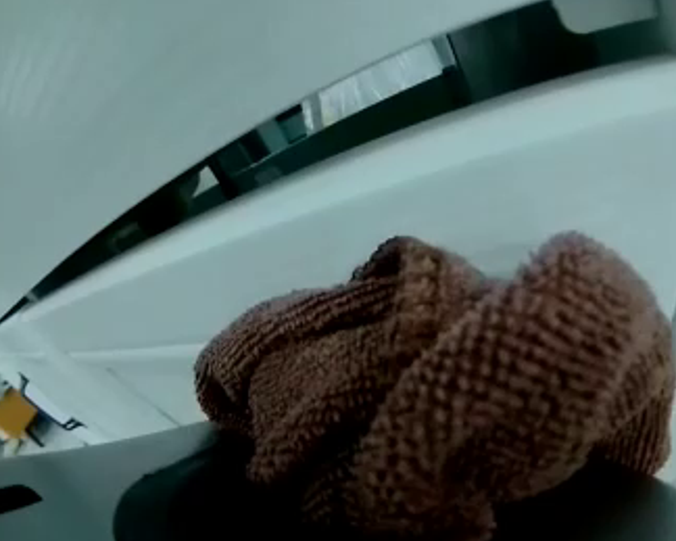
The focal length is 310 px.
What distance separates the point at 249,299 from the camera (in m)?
0.087

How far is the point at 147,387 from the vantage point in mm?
144

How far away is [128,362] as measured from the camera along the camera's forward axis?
0.429 feet

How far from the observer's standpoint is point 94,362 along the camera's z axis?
14.2cm

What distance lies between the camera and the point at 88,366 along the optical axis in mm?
148

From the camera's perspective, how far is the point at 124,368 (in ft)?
0.448

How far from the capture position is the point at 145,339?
0.114 m

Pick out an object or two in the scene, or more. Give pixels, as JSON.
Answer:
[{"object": "brown knitted cloth", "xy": [457, 391]}]

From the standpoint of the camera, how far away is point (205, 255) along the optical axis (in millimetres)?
80
